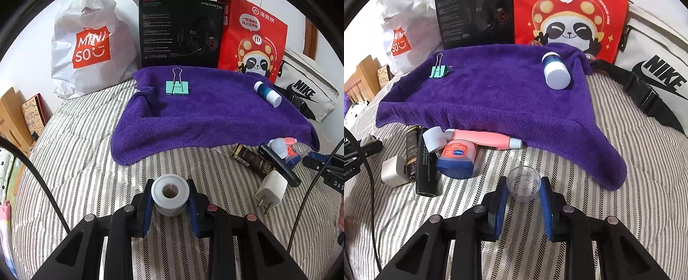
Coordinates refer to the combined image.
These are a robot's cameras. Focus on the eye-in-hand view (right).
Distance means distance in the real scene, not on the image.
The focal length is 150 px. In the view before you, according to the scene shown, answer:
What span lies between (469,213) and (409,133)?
6.16 inches

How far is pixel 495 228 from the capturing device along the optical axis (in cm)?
6.5

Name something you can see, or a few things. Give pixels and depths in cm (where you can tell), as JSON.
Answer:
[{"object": "blue-and-white bottle", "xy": [555, 70], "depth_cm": 17.7}, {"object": "small clear round cap", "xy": [524, 184]}, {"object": "green binder clip", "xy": [439, 71], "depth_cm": 24.9}, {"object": "blue-capped jar", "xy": [457, 158], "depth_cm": 12.3}, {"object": "towel", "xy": [497, 95], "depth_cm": 19.7}, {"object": "white Nike bag", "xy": [664, 77]}]

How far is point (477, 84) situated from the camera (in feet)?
0.721

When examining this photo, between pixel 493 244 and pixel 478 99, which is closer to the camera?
pixel 493 244

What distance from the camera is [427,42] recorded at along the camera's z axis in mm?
285

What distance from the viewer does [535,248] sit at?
0.297 ft

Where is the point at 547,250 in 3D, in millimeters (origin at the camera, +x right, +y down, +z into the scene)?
(23, 86, 89)

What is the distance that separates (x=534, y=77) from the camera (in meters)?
0.224

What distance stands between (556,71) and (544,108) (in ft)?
0.191

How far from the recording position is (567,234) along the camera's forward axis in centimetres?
5.9

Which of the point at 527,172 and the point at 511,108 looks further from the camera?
the point at 511,108

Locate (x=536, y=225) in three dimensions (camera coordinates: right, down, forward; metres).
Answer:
(0.016, 0.068, 0.103)

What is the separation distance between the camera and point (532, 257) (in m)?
0.086

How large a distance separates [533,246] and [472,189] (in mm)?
73

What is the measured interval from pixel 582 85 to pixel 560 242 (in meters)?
0.169

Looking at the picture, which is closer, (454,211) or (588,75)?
(454,211)

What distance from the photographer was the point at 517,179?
0.409 feet
